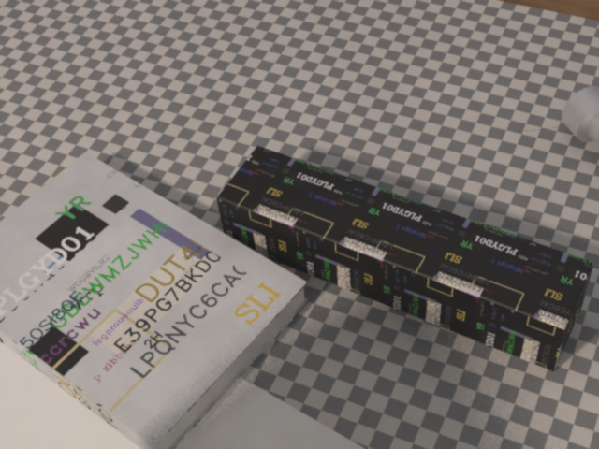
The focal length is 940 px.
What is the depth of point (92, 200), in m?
0.564
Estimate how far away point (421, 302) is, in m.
0.503
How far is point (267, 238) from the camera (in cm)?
53.5
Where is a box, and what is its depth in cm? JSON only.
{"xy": [408, 254], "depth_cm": 49.3}
